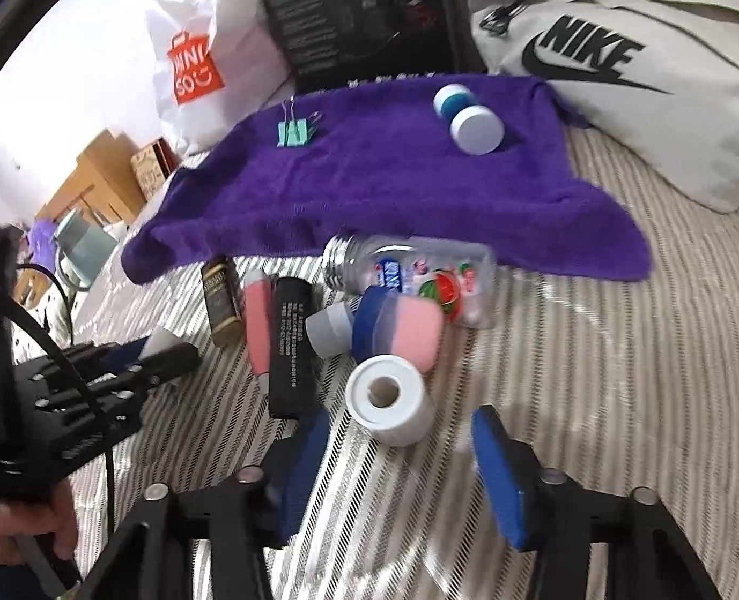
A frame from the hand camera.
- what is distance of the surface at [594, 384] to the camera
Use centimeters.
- 11.6 centimeters
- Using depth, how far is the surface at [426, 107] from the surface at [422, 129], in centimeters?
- 4.2 centimeters
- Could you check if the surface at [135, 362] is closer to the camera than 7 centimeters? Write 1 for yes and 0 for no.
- 0
